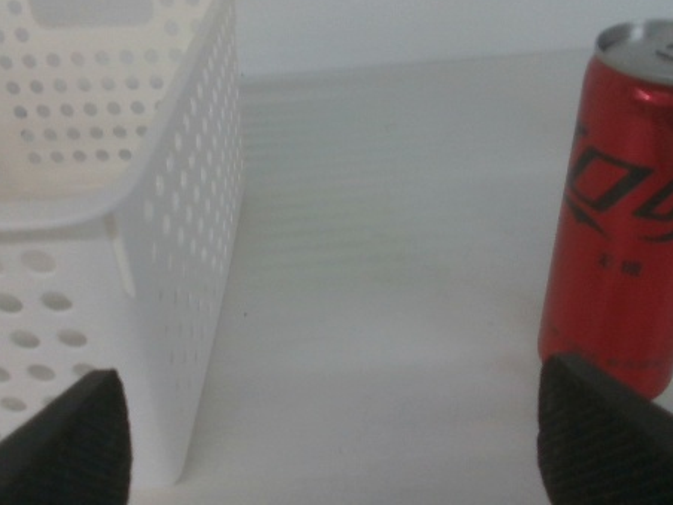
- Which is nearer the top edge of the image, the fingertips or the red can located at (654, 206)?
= the red can located at (654, 206)
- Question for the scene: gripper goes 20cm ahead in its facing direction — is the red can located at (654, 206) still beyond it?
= no
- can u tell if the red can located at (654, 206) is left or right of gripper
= right
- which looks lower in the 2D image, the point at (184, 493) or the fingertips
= the point at (184, 493)
